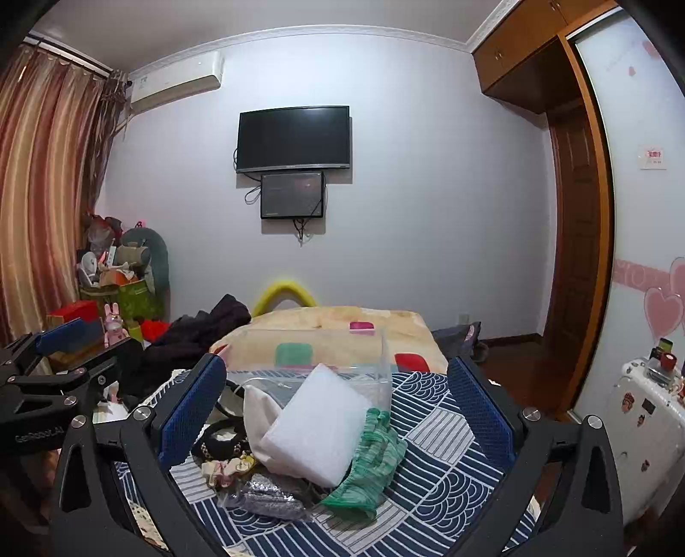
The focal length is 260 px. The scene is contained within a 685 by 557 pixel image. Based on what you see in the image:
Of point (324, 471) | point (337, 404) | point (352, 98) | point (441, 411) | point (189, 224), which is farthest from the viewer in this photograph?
point (189, 224)

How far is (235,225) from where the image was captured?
164.7 centimetres

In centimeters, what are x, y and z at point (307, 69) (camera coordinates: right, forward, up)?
(-19.6, 141.0, 151.9)

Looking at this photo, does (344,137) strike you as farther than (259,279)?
No

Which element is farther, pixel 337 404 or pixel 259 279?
pixel 259 279

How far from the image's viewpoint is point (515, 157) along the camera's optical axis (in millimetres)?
1546

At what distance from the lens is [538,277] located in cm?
175.4

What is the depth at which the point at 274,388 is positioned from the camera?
310 millimetres

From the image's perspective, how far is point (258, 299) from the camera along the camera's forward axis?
5.752 feet

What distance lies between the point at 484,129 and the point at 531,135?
529mm

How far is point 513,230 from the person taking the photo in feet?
5.48

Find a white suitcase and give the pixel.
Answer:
(645,410)

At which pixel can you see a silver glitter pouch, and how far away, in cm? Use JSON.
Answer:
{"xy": [264, 499], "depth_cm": 18.5}

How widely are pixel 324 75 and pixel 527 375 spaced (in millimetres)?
2533

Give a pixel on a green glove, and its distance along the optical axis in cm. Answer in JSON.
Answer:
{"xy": [369, 463], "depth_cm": 20.2}

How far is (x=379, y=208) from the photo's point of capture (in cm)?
164.1

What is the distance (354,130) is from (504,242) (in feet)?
4.45

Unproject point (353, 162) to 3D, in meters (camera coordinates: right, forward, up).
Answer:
(0.119, 1.575, 0.783)

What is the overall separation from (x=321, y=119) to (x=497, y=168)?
1.32 metres

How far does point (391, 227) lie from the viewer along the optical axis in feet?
5.47
